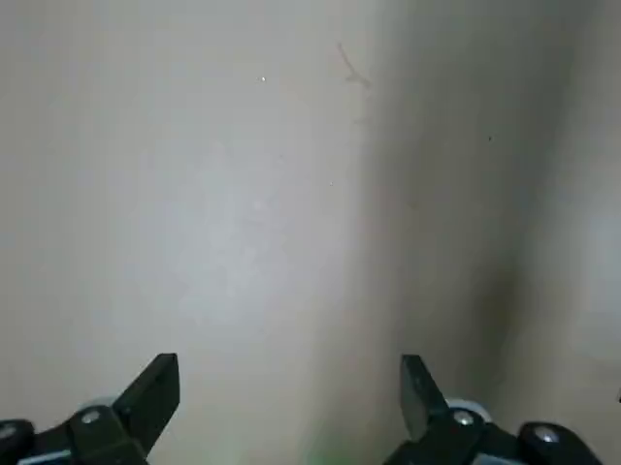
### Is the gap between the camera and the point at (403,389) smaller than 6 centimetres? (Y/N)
N

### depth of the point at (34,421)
66.5 centimetres

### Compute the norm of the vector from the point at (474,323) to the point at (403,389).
52.1 centimetres

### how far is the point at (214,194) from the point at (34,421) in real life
53.5 centimetres

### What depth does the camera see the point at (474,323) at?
60.2 centimetres

